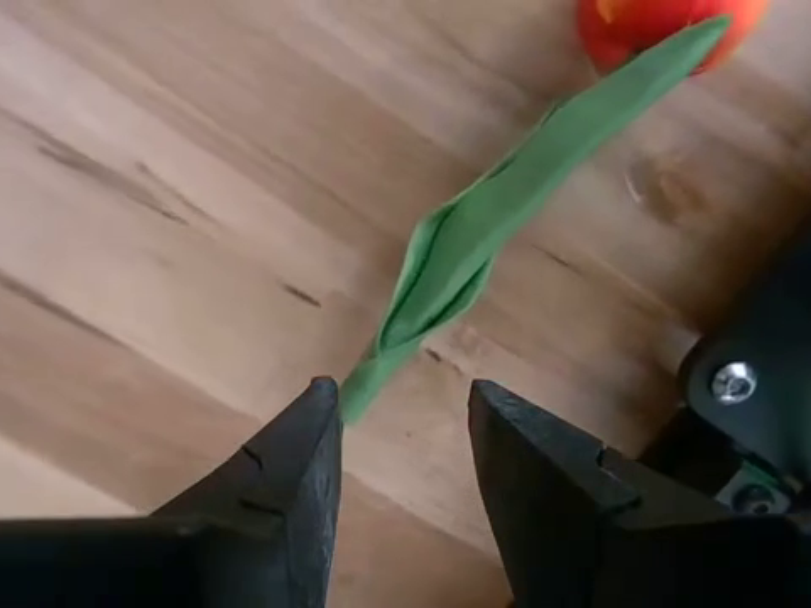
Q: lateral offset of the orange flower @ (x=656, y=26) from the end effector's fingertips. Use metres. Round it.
Right: 0.04 metres
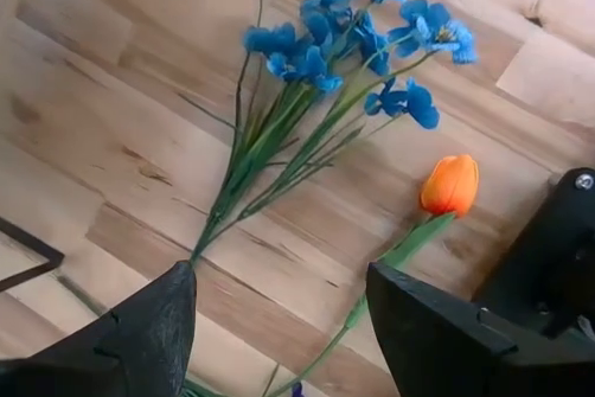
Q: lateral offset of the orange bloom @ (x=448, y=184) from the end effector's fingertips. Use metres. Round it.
Right: 0.12 metres
